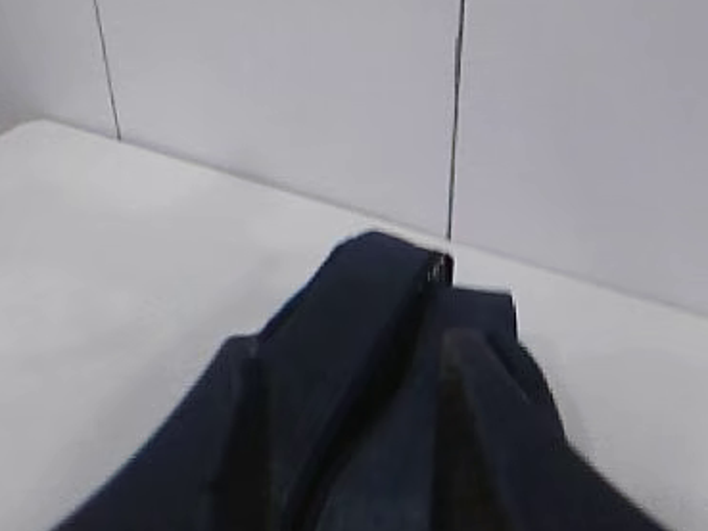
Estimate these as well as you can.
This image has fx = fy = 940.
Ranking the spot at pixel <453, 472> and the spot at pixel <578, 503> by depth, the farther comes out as the spot at pixel <453, 472>.
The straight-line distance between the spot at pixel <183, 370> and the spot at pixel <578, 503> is 602 mm.
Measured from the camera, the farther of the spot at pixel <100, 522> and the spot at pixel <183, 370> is the spot at pixel <183, 370>.
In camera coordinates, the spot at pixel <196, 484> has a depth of 84 mm.
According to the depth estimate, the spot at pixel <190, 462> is 88 mm from the camera.
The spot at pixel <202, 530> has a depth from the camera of 78 mm.
